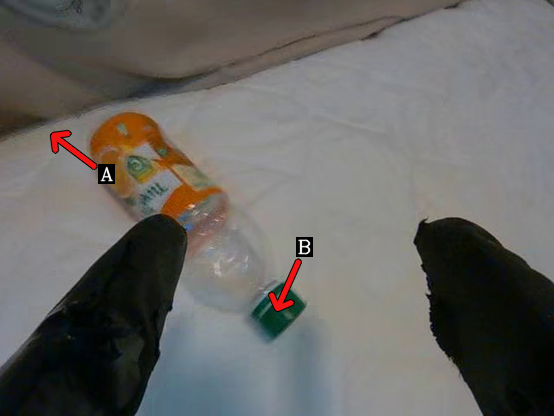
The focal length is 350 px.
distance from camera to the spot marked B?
Roughly 22.6 cm from the viewpoint.
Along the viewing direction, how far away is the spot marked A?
It's 30.7 cm away.
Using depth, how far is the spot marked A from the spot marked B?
Best guess: 24.4 cm.
